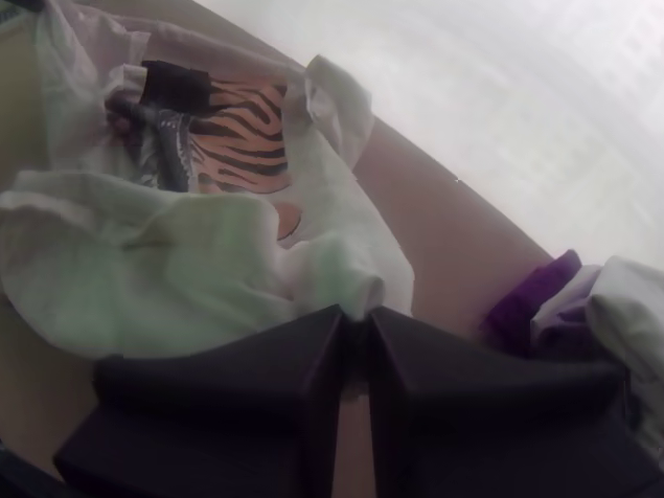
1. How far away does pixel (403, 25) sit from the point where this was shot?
556 mm
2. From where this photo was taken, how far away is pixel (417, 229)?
393 mm
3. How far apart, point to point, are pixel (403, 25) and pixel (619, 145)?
445 mm
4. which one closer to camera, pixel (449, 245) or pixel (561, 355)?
Pixel (561, 355)
